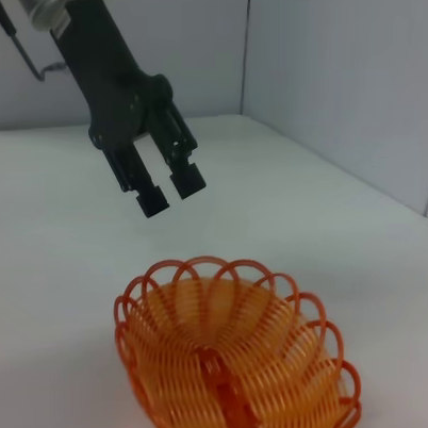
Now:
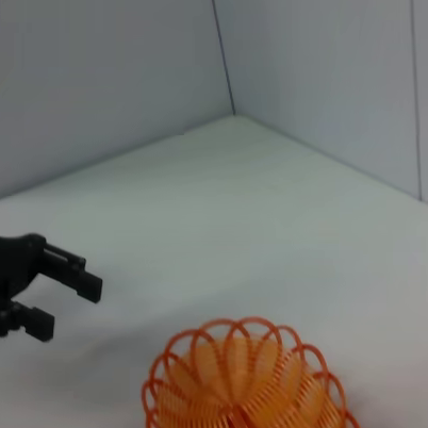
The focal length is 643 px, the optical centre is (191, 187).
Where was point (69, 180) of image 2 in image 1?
[59, 132]
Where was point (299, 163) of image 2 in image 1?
[302, 164]
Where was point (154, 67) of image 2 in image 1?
[173, 43]
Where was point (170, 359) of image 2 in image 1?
[149, 285]
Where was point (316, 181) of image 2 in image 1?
[318, 181]
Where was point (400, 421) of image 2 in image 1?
[391, 397]
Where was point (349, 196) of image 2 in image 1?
[351, 199]
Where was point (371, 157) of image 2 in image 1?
[381, 166]
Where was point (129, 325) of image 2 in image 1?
[101, 260]
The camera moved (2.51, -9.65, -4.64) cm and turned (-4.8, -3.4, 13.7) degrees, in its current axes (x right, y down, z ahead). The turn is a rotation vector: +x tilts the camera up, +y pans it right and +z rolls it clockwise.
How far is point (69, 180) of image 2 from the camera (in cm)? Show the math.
Match in image 1: (59, 132)
Lens distortion: small
Corrected for the turn = (59, 132) rotated by (4.8, 3.4, -13.7) degrees = (81, 107)
Disparity in y = 107 - 180 = -73 px
Pixels from centre = 107 - 187 = -80 px
Depth = (focal length · move down - pixels from centre · move ahead) / disparity = (643 · (-9.65) - (-80) · (-4.64)) / (-73) = (-6204.95 - 371.2) / (-73) = -6576.15 / (-73) = 90.1 cm
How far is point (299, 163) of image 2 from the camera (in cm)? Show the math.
Match in image 1: (302, 164)
Lens distortion: small
Corrected for the turn = (302, 164) rotated by (4.8, 3.4, -13.7) degrees = (327, 79)
Disparity in y = 79 - 163 = -84 px
Pixels from centre = 79 - 187 = -108 px
Depth = (focal length · move down - pixels from centre · move ahead) / disparity = (643 · (-9.65) - (-108) · (-4.64)) / (-84) = (-6204.95 - 501.12) / (-84) = -6706.07 / (-84) = 79.8 cm
